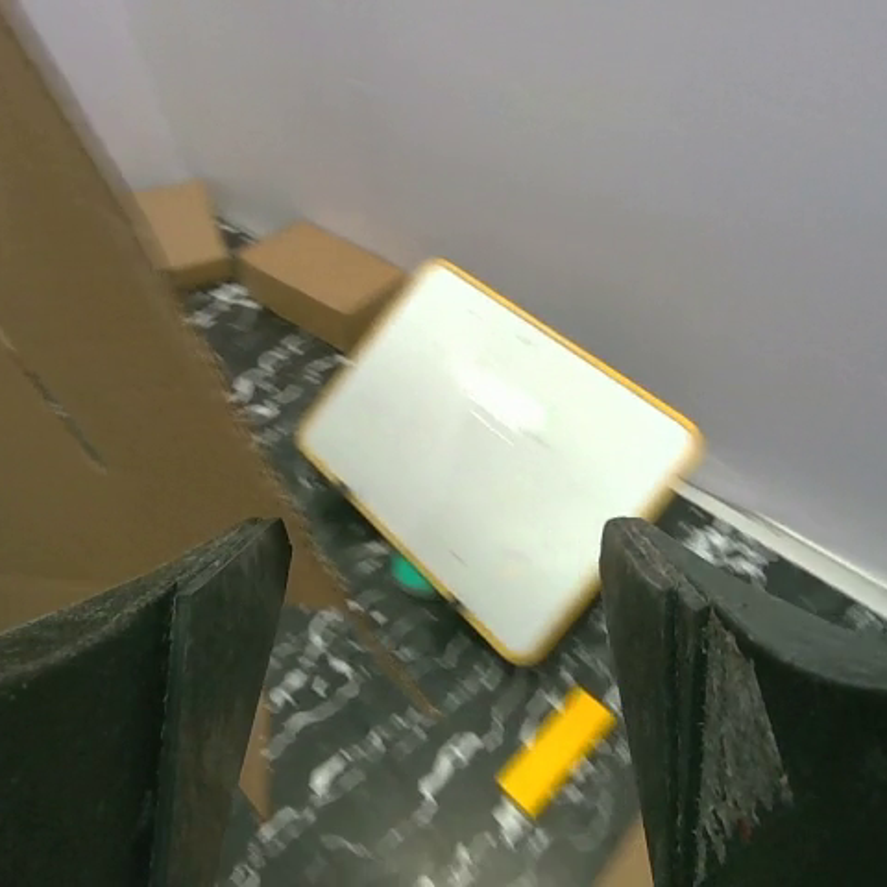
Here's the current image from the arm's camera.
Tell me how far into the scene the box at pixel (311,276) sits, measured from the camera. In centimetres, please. 78.7 cm.
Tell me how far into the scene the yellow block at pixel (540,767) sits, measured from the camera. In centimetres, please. 47.4 cm.
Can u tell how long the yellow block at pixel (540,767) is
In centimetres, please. 8.6 cm.
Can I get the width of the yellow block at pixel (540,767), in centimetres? 3.0 cm.
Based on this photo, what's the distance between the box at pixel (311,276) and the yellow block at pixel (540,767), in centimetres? 55.1 cm.
